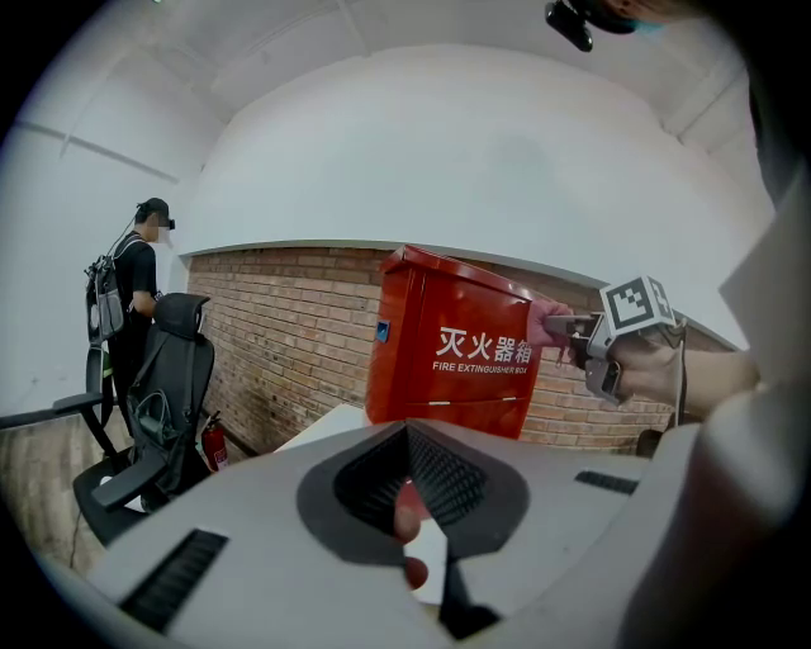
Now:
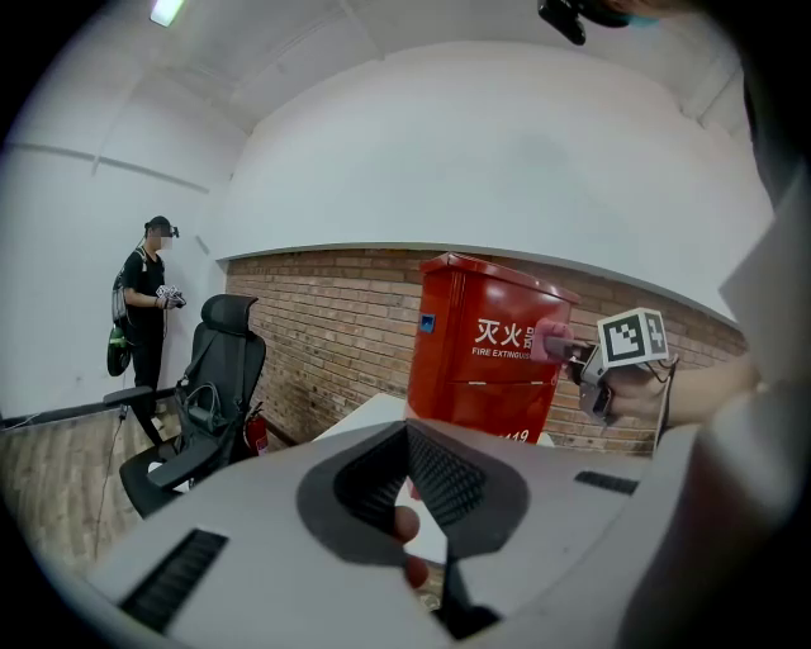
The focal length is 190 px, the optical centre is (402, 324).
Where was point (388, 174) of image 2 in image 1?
[357, 168]
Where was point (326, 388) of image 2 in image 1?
[286, 397]
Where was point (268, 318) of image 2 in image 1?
[227, 320]
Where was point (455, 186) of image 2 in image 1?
[427, 184]
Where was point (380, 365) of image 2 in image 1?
[342, 374]
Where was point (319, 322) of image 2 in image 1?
[279, 326]
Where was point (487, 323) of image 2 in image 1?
[451, 333]
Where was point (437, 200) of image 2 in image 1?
[407, 197]
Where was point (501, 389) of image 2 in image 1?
[468, 409]
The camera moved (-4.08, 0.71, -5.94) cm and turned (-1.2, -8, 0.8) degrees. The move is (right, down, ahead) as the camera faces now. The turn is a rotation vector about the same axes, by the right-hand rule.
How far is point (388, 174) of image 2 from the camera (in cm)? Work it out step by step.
In image 1: (357, 168)
Lens distortion: too large to triangulate
Depth ≈ 72.7 cm
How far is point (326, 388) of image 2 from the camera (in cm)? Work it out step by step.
In image 1: (286, 397)
Lens distortion: too large to triangulate
Depth ≈ 105.5 cm
